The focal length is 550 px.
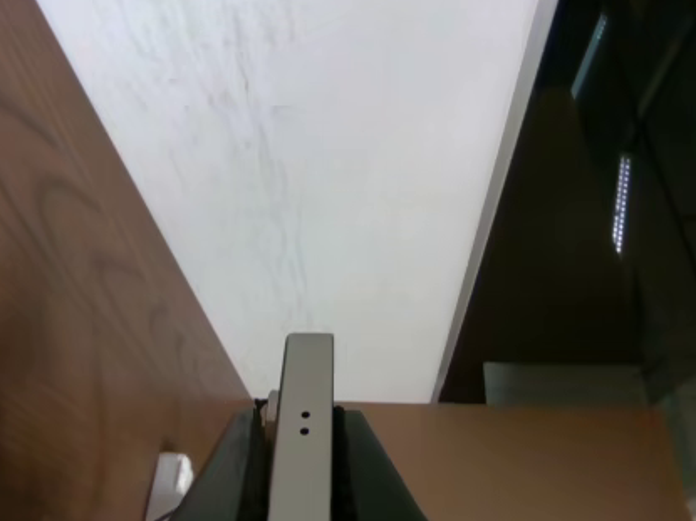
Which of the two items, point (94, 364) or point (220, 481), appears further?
point (94, 364)

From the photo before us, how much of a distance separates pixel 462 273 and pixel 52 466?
1.578 feet

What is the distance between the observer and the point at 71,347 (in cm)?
44.1

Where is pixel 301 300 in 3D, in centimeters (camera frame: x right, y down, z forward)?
(-6.7, 5.5, 75.6)

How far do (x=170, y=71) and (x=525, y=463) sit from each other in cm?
86.5

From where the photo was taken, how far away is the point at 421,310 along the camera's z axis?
76.7cm

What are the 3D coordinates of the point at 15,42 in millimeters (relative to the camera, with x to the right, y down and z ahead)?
(-230, -151, 355)

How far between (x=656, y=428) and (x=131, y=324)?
89.5cm

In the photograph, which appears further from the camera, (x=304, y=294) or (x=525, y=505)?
(x=525, y=505)

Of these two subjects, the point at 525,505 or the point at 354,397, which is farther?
the point at 354,397

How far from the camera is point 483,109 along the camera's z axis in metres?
0.46

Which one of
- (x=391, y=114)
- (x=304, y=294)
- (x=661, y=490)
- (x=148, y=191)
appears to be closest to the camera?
(x=391, y=114)

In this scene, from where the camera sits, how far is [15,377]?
1.211ft

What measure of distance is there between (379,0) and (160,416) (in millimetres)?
518

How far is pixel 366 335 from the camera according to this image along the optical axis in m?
0.84

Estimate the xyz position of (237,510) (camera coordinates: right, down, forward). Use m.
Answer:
(-0.013, 0.028, 0.061)

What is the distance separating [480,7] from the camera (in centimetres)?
38.3

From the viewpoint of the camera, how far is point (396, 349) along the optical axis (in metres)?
0.88

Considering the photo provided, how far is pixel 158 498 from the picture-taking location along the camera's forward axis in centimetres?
60.4

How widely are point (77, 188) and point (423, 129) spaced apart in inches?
11.85

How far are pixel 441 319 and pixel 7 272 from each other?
572 mm

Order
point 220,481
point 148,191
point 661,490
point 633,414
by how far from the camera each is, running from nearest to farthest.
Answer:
point 220,481
point 148,191
point 661,490
point 633,414

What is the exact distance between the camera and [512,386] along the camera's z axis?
1.04m
